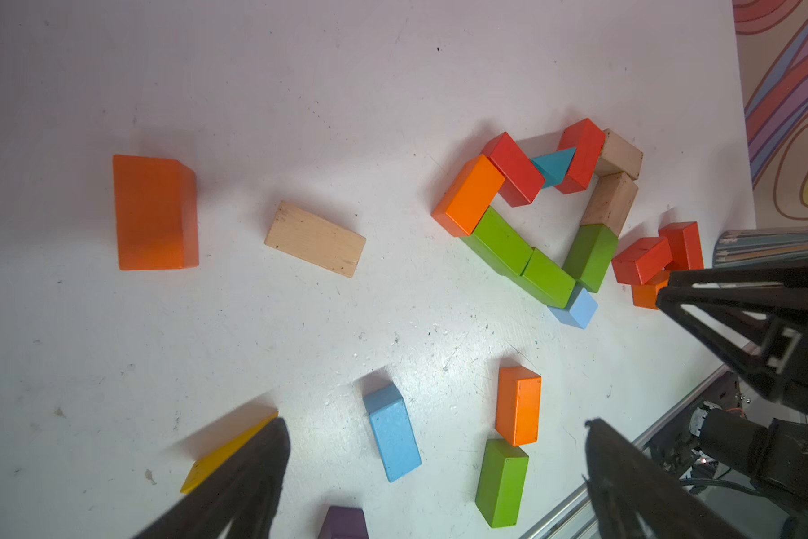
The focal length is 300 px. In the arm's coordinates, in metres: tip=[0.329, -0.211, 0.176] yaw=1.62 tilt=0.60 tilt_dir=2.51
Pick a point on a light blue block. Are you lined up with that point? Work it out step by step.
Light blue block: pixel (384, 403)
Where the gripper would land if lowered vertically: (353, 329)
Gap right in the picture ≈ 0.020 m
Gap up in the picture ≈ -0.050 m
Picture right, in the arm's axes = (cos(yaw), sin(yaw)) = (cos(1.62), sin(1.62)) = (-0.049, 0.999)
Picture up, in the arm's axes = (-sin(yaw), cos(yaw)) = (-0.999, -0.049)
Move = gap right * picture right + gap up * picture up = 0.020 * (-0.049, 0.999) + (-0.050) * (-0.999, -0.049) = (0.049, 0.022) m
Target = tip + move = (0.329, -0.211) + (0.049, 0.022) = (0.378, -0.189) m
Length of the move = sqrt(0.049^2 + 0.022^2) = 0.054 m
Lined up (within 0.02 m)? 0.054 >= 0.02, so no
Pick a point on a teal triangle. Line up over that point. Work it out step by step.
Teal triangle: pixel (552, 163)
Where the gripper would land if lowered vertically: (353, 329)
Gap right in the picture ≈ 0.173 m
Gap up in the picture ≈ 0.136 m
Picture right, in the arm's axes = (cos(yaw), sin(yaw)) = (cos(1.62), sin(1.62)) = (-0.049, 0.999)
Picture up, in the arm's axes = (-sin(yaw), cos(yaw)) = (-0.999, -0.049)
Move = gap right * picture right + gap up * picture up = 0.173 * (-0.049, 0.999) + 0.136 * (-0.999, -0.049) = (-0.144, 0.166) m
Target = tip + move = (0.329, -0.211) + (-0.144, 0.166) = (0.185, -0.045) m
Length of the move = sqrt((-0.144)^2 + 0.166^2) = 0.220 m
Lined up before moving (within 0.02 m)? 0.220 >= 0.02, so no
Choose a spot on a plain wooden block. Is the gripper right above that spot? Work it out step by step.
Plain wooden block: pixel (303, 234)
Where the gripper would land if lowered vertically: (353, 329)
Gap right in the picture ≈ -0.037 m
Gap up in the picture ≈ 0.068 m
Picture right, in the arm's axes = (cos(yaw), sin(yaw)) = (cos(1.62), sin(1.62)) = (-0.049, 0.999)
Picture up, in the arm's axes = (-sin(yaw), cos(yaw)) = (-0.999, -0.049)
Move = gap right * picture right + gap up * picture up = -0.037 * (-0.049, 0.999) + 0.068 * (-0.999, -0.049) = (-0.066, -0.040) m
Target = tip + move = (0.329, -0.211) + (-0.066, -0.040) = (0.263, -0.251) m
Length of the move = sqrt((-0.066)^2 + (-0.040)^2) = 0.077 m
Lined up (within 0.02 m)? 0.077 >= 0.02, so no
